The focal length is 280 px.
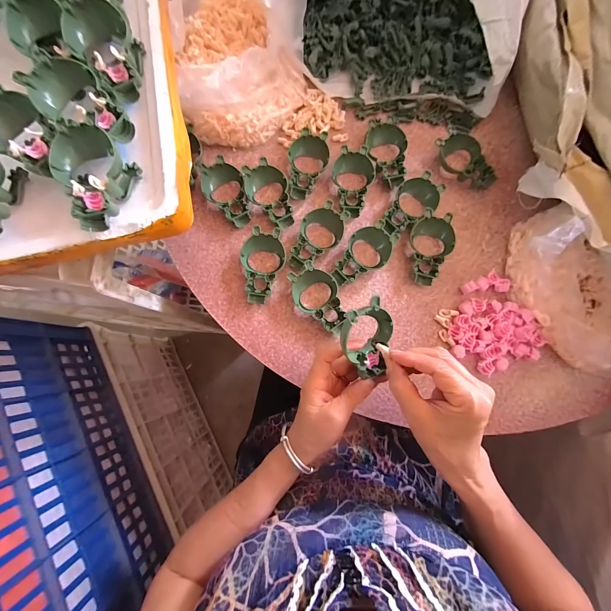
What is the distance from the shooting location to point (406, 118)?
438 mm

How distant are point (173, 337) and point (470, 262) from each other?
1.09 metres

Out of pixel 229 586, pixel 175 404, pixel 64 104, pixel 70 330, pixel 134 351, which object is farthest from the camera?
pixel 175 404

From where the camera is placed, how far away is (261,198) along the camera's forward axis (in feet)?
1.36

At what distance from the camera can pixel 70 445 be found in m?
0.53

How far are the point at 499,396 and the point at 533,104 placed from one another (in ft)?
1.36

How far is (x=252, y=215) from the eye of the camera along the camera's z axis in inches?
16.07

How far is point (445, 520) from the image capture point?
1.086 feet

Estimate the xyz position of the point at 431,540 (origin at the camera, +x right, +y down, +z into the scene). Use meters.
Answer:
(0.113, 0.212, 0.249)

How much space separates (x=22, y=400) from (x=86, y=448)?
147 millimetres

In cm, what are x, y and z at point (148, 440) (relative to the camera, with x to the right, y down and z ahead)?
(-40.4, 34.7, 71.0)

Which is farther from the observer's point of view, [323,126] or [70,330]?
[70,330]

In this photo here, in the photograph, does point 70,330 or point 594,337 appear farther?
point 70,330

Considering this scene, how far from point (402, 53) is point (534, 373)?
520 mm

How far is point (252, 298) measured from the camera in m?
0.37

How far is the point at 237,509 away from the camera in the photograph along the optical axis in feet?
1.04

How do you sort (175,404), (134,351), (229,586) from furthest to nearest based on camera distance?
(175,404)
(134,351)
(229,586)

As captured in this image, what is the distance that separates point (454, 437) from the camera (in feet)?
0.79

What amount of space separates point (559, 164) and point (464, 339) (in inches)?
9.40

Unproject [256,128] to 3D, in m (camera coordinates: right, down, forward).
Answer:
(-0.072, -0.261, 0.409)

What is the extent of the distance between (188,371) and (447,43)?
1191 mm

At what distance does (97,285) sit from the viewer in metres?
0.29

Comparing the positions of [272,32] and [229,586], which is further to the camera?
[272,32]
